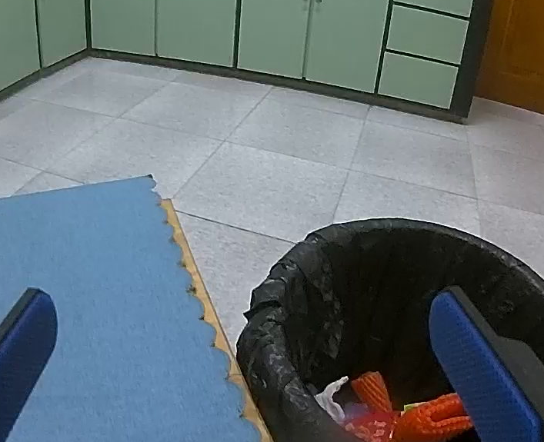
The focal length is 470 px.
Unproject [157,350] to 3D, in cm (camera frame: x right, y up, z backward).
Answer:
(-9.5, -11.1, -38.0)

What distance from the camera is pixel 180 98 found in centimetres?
205.2

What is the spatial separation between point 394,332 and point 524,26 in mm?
2407

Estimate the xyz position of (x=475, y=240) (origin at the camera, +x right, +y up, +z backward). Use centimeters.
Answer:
(23.6, -2.7, -51.5)

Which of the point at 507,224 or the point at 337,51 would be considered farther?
the point at 337,51

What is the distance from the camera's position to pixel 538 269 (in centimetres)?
127.8

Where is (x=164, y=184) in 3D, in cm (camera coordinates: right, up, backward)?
(-34.6, 11.6, -148.8)

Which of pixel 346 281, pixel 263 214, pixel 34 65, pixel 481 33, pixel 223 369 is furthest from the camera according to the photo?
pixel 34 65

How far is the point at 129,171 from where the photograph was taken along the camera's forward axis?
1.526 metres

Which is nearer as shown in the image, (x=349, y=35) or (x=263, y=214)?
(x=263, y=214)

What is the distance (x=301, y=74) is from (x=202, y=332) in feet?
6.505

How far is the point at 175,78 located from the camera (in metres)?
2.270

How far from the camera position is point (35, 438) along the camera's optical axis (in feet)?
0.969

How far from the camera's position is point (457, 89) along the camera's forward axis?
2.010m

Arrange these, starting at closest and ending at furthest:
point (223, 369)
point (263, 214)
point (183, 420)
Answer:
point (183, 420) → point (223, 369) → point (263, 214)

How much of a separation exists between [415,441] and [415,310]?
160mm

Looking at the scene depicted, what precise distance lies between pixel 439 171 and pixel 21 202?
5.022 ft

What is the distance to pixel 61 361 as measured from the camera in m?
0.356

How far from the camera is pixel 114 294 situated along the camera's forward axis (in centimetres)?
42.4

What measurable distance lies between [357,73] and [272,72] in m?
0.421

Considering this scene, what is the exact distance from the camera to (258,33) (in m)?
2.141

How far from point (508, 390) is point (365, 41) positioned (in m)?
2.149

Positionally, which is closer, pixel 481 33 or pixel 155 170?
pixel 155 170
